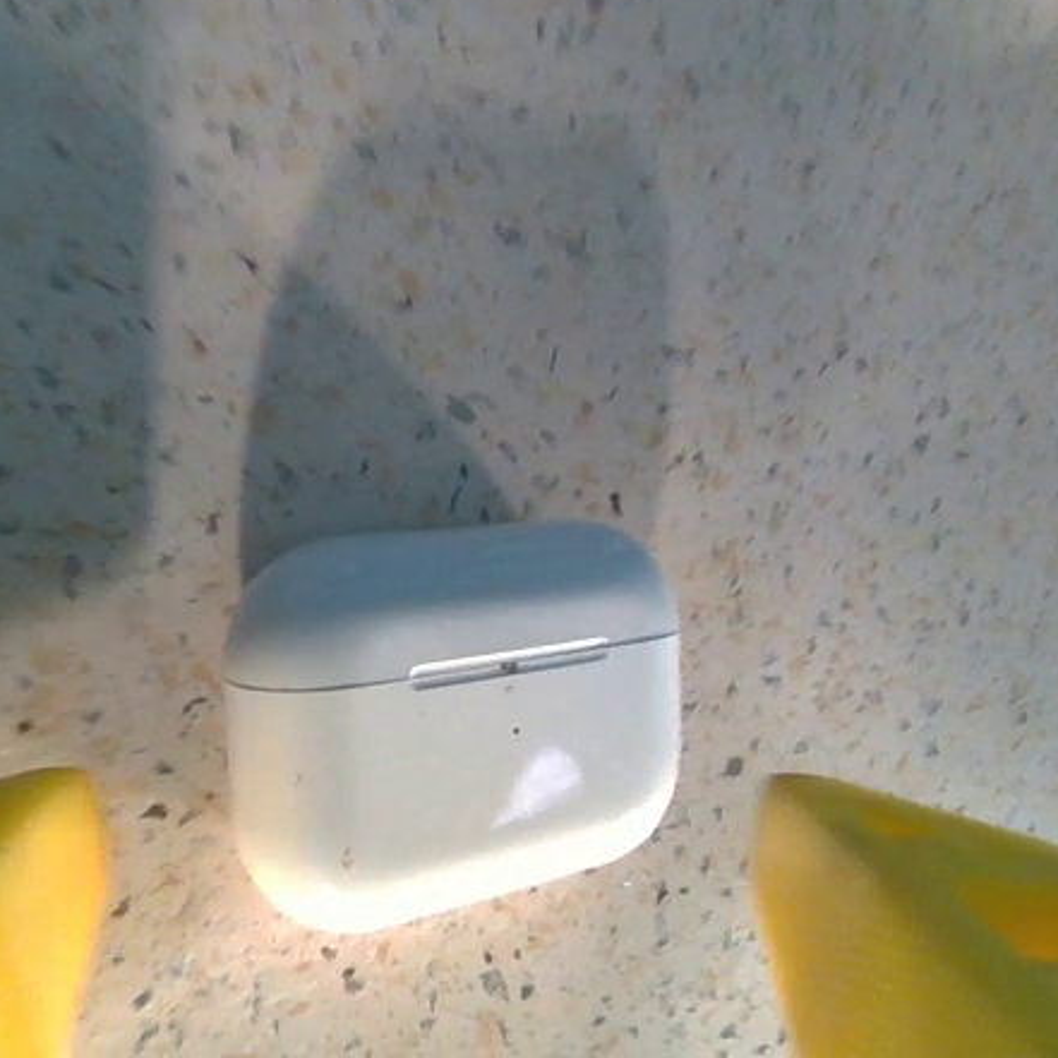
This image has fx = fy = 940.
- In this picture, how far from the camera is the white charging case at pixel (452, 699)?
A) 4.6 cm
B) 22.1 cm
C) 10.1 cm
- C
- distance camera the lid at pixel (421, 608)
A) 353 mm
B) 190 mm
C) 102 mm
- C
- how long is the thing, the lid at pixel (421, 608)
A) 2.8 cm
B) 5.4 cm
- B
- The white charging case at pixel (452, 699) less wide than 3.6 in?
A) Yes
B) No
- A
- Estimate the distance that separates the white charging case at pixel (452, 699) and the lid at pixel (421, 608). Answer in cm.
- 1.0 cm.
